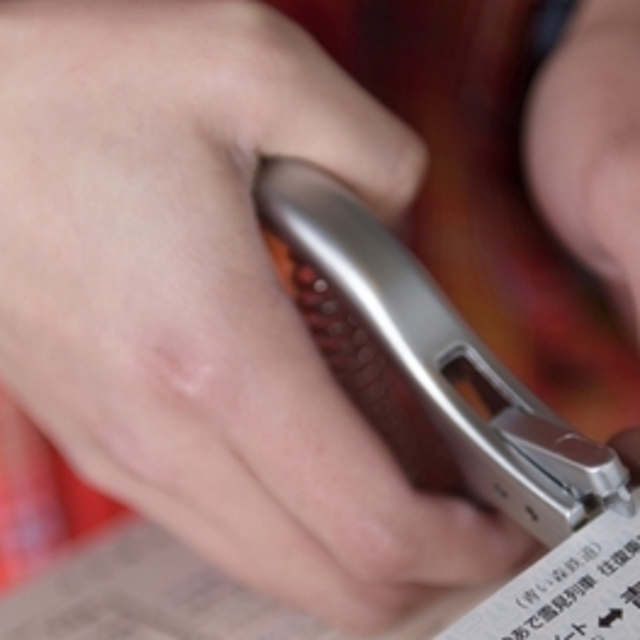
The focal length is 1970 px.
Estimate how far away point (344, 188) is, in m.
0.345
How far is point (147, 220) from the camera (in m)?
0.333
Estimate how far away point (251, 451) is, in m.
0.344
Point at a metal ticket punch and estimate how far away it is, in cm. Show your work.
Pixel: (444, 363)
Opposite edges: (268, 164), (590, 519)
Apparent span = √((590 - 268)² + (519 - 164)²) = 479 px
True span ≈ 8.2 cm
Distance = focal length · true span / apparent span = 1970 · 8.2 / 479 = 33.7 cm
